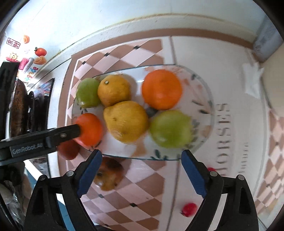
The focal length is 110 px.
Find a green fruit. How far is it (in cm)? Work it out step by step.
Location: (170, 129)
Endpoints: (171, 109), (172, 148)
Span in pixels = √((172 − 171)² + (148 − 109)²) = 39 px
True span ≈ 5.2 cm
Depth = focal length × true span / span in pixels = 110 × 5.2 / 39 = 14.7 cm
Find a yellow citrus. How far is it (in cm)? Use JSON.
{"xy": [126, 121], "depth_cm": 13.7}
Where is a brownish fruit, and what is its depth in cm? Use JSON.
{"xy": [109, 175], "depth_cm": 15.0}
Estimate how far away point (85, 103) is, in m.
0.183
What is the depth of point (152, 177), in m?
0.186
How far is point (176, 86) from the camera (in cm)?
14.1
